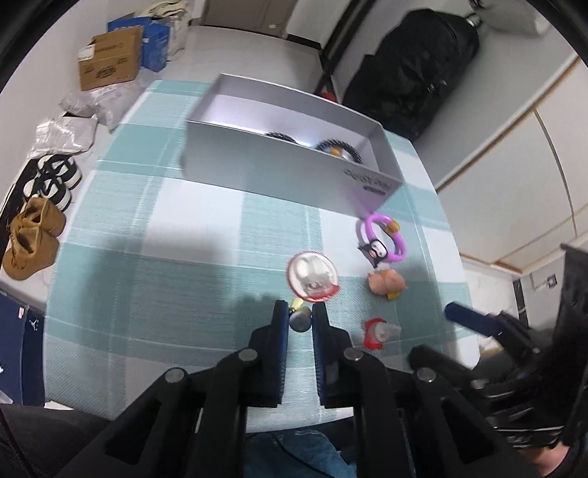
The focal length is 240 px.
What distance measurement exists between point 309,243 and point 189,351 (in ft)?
0.413

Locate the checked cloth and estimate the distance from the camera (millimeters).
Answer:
(164, 228), 160 millimeters

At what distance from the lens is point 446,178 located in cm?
44.3

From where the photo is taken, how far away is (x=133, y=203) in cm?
15.8

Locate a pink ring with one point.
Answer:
(383, 240)

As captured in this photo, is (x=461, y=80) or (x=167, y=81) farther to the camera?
(x=461, y=80)

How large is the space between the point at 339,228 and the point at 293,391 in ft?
0.479

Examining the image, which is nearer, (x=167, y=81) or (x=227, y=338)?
(x=227, y=338)

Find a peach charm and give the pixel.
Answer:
(386, 282)

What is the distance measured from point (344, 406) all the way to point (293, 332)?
0.098 m

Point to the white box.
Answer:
(283, 159)

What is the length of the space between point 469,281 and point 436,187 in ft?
2.625

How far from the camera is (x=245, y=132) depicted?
0.147 metres

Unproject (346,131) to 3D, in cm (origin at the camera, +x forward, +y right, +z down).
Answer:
(24.7, 5.9, -12.3)

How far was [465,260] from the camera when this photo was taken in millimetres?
857

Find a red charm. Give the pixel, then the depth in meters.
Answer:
(378, 333), 0.164 meters

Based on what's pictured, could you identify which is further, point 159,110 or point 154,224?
point 159,110

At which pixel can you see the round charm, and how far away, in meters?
(312, 276), 0.182 meters

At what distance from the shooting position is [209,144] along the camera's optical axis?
0.155 meters

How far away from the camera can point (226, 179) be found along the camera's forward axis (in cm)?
18.8

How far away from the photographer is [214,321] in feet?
0.469

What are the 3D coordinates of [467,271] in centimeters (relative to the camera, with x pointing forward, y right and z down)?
(97.0, 88.9, 15.4)

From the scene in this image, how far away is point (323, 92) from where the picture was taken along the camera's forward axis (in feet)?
3.547
